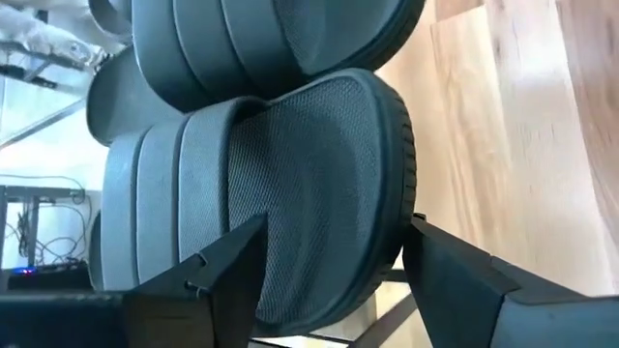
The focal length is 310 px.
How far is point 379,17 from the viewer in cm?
12.1

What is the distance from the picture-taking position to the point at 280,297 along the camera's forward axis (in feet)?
0.332

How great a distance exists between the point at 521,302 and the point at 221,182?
0.298ft

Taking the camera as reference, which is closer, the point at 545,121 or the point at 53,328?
the point at 53,328

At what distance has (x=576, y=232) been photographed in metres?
0.219

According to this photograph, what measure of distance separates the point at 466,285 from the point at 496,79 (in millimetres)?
244

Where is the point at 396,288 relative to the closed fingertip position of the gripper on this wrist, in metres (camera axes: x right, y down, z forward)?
(0.066, 0.082, 0.171)

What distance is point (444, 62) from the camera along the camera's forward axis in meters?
0.279

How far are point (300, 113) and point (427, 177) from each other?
20.3cm

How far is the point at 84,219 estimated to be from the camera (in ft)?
7.829

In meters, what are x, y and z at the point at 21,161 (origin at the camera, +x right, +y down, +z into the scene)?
(-2.246, -0.115, 2.401)

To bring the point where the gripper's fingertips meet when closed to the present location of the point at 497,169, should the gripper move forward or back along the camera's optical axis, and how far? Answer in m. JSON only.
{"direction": "forward", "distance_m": 0.140}

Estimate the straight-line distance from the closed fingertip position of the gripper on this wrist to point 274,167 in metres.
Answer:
0.032

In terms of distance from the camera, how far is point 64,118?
8.838 ft

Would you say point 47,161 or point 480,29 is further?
point 47,161

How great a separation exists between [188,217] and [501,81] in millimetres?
260

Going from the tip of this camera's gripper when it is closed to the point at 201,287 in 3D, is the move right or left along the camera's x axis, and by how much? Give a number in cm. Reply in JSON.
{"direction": "left", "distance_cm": 3.1}

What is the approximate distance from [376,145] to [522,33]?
0.241m

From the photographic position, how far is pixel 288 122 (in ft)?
0.358

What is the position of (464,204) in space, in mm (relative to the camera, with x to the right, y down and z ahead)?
(128, 23, 260)

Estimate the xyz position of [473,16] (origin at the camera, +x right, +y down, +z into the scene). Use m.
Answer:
(0.140, -0.139, 0.268)

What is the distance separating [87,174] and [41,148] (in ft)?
1.298

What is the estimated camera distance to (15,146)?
8.035 feet

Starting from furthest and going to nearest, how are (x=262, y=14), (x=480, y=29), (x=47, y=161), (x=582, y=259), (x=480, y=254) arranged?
(x=47, y=161)
(x=480, y=29)
(x=582, y=259)
(x=262, y=14)
(x=480, y=254)

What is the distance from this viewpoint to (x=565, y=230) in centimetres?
22.2

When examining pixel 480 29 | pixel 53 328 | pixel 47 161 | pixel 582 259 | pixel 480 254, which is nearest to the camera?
pixel 53 328

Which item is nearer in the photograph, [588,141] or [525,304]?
[525,304]
